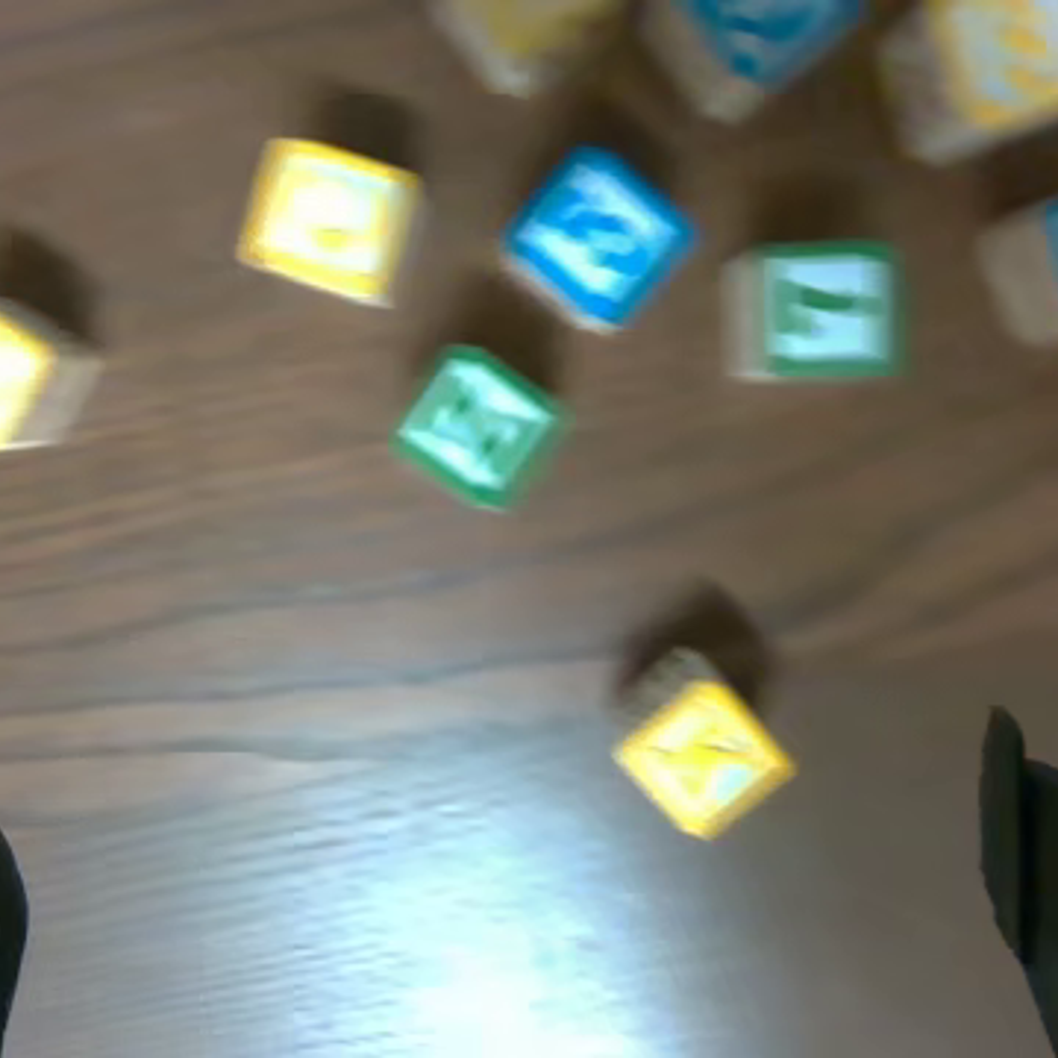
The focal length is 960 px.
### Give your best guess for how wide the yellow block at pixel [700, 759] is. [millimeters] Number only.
32

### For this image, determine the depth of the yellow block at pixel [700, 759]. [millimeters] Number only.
236

